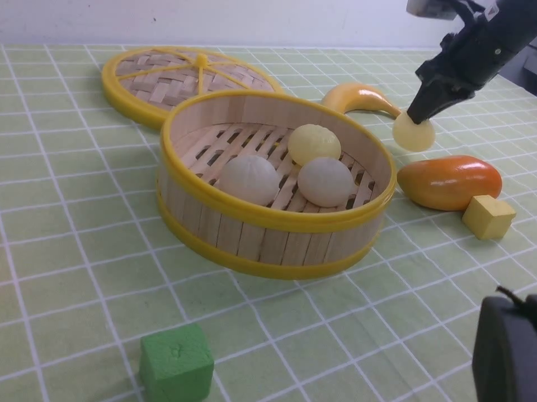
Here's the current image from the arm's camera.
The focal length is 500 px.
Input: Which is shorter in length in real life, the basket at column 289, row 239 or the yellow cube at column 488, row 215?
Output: The yellow cube.
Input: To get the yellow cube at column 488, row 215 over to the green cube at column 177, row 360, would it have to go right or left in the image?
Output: Left.
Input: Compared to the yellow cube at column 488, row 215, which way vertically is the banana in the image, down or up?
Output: Up.
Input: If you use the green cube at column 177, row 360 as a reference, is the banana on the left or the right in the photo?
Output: Right.
